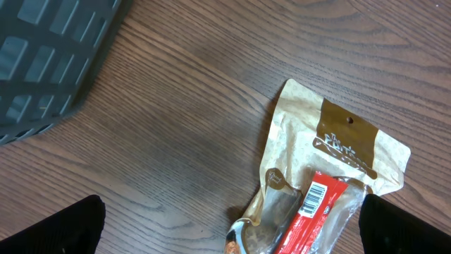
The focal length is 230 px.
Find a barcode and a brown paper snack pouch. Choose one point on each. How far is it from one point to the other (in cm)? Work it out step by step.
Barcode: pixel (315, 195), depth ~ 20.3 cm
Brown paper snack pouch: pixel (323, 140), depth ~ 21.2 cm
Difference across the image ~ 4.9 cm
Depth difference = 21.2 - 20.3 = 0.9 cm
Straight-line distance = sqrt(difference across the image**2 + depth difference**2) = sqrt(4.9**2 + 0.9**2) = 5.0 cm
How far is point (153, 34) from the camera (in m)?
0.240
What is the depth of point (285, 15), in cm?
23.6
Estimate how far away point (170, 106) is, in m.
0.247
